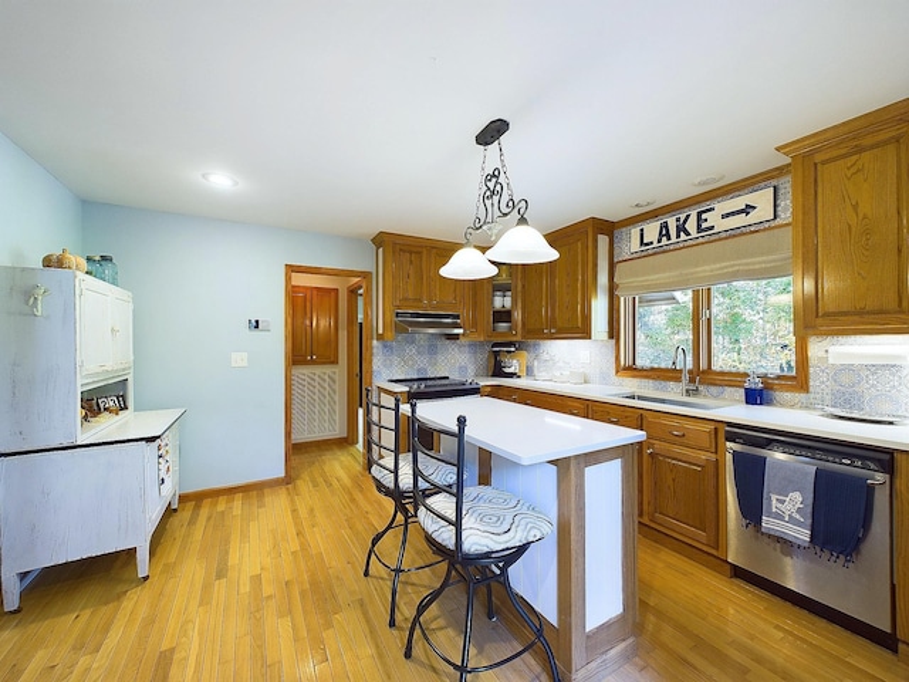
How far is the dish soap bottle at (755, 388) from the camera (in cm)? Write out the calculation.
Edges: (754, 371), (754, 405)
Real span ≈ 21.5 cm
Span in pixels = 405 - 371 = 34 px
Focal length ≈ 390 px
Distance from the camera = focal length × real span / span in pixels = 390 × 21.5 / 34 = 246.6 cm
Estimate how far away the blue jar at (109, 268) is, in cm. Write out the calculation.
Edges: (108, 254), (108, 283)
Real span ≈ 19.2 cm
Span in pixels = 283 - 254 = 29 px
Distance from the camera = focal length × real span / span in pixels = 390 × 19.2 / 29 = 258.2 cm
